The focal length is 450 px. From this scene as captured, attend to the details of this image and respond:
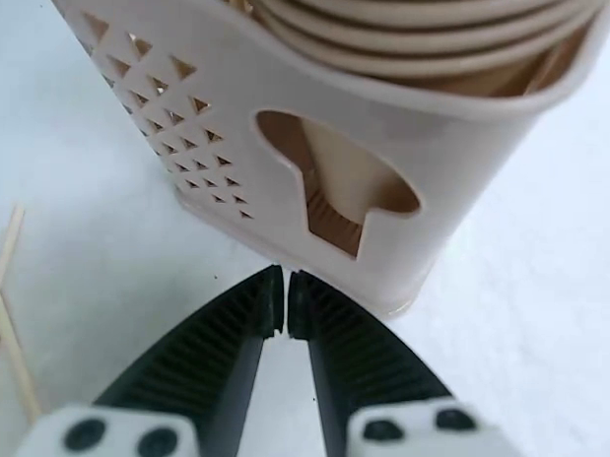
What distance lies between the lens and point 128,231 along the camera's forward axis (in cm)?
24.6

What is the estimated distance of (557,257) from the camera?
0.227m

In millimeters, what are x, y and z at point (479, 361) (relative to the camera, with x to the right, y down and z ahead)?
(80, 61, 209)

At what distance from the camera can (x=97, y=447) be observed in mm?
70

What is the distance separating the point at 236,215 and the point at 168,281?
0.176 ft

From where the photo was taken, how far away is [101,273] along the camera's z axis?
23.6 centimetres

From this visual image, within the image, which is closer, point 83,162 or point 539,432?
point 539,432

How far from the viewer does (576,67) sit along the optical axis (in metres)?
0.077

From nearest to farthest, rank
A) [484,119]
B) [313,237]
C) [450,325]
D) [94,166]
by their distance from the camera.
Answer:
[484,119], [313,237], [450,325], [94,166]

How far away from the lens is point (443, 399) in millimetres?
83

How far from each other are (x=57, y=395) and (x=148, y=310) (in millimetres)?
55

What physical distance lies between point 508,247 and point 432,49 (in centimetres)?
17.8

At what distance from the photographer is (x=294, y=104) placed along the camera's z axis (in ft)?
0.346

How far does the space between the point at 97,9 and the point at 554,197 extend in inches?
9.00

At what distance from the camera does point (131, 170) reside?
26.3 cm

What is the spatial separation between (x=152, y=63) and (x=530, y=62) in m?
0.100

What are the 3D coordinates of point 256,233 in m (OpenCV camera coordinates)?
(-0.024, 0.003, 0.222)

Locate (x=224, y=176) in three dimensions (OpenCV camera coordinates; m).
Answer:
(-0.033, -0.021, 0.180)

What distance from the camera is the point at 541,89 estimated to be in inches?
3.13

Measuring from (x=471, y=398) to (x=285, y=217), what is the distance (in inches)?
4.60

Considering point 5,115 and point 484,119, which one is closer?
point 484,119

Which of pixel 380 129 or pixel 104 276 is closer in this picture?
pixel 380 129

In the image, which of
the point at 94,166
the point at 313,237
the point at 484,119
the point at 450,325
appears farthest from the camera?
the point at 94,166
